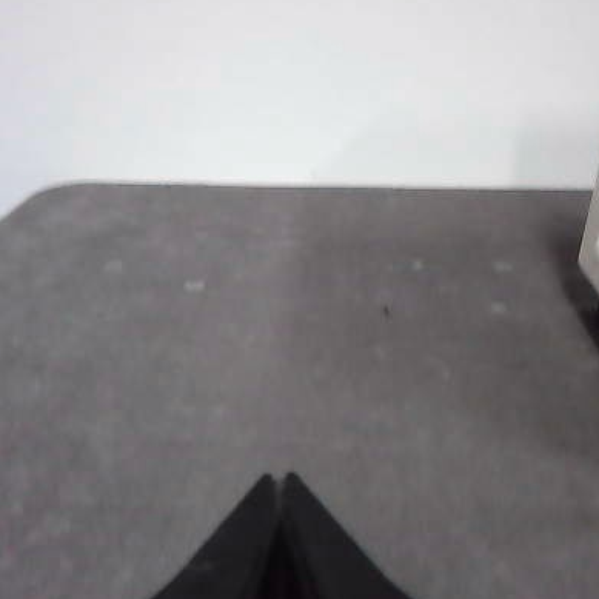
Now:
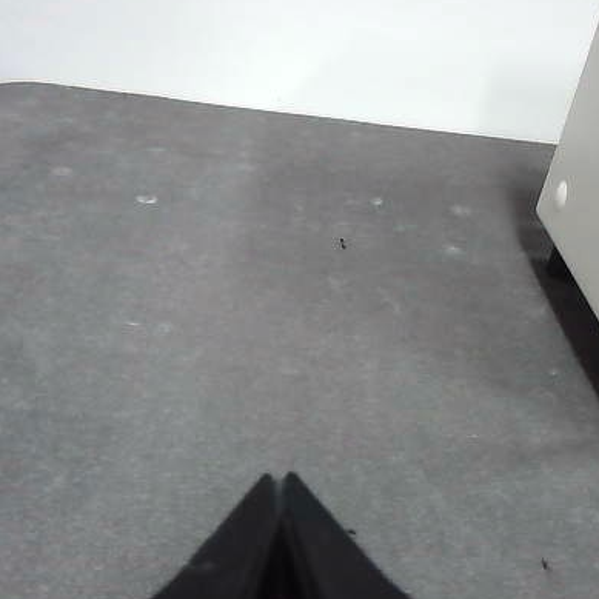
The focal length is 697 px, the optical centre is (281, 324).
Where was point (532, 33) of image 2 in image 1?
[555, 87]
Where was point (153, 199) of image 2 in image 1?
[200, 284]
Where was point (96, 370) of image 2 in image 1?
[155, 459]
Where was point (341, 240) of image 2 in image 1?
[385, 308]
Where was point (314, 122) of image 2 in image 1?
[350, 193]
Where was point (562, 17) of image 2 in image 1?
[585, 69]
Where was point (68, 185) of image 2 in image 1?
[120, 279]
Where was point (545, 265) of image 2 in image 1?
[594, 315]
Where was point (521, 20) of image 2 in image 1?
[543, 77]
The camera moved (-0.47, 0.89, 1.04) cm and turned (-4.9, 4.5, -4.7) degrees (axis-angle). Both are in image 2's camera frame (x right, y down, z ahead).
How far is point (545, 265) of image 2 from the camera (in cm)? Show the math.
Match in image 1: (594, 315)
Lens distortion: small
Without the rotation = (594, 315) rotated by (4.9, -4.5, 4.7) degrees = (533, 279)
Parallax in y = 279 - 265 = 14 px
Pixels from centre = 279 - 324 = -45 px
Depth = (focal length * move down - pixels from centre * move ahead) / parallax = (697 * 0.89 - (-45) * 1.04) / 14 = (620.33 - (-46.8)) / 14 = 667.13 / 14 = 47.7 cm
